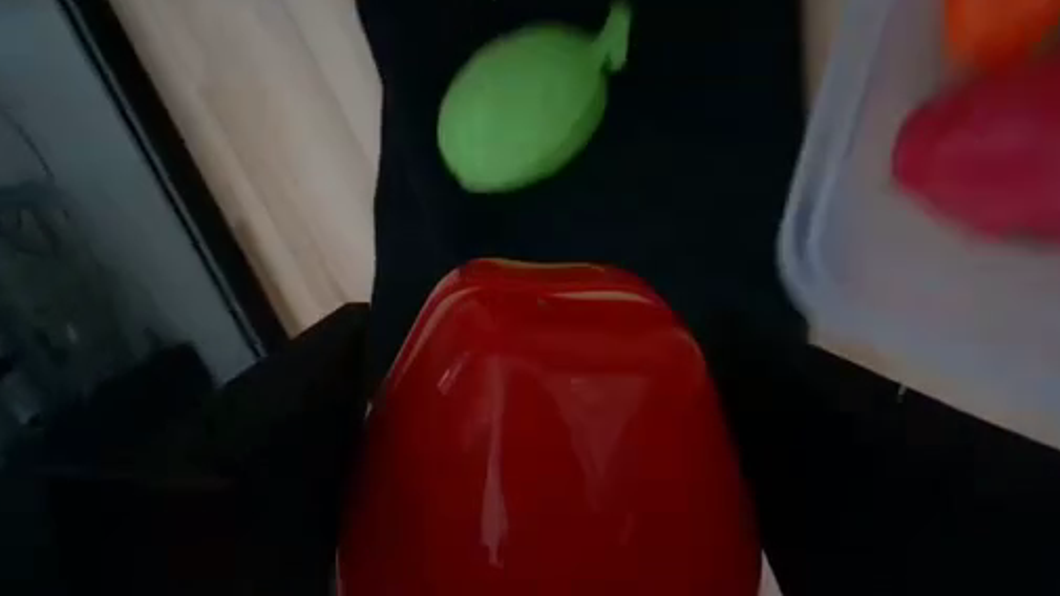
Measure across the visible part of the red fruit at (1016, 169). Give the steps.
True span ~ 3.9 cm
Edge pixels: (1016, 66), (1016, 238)
Apparent span = 238 - 66 = 172 px
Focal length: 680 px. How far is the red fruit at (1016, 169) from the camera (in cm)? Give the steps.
Depth = focal length * true span / apparent span = 680 * 3.9 / 172 = 15.4 cm
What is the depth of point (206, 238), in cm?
40.3
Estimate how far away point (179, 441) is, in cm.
6.3
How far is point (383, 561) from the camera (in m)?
0.078
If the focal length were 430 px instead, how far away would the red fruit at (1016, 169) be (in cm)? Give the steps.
Depth = focal length * true span / apparent span = 430 * 3.9 / 172 = 9.8 cm
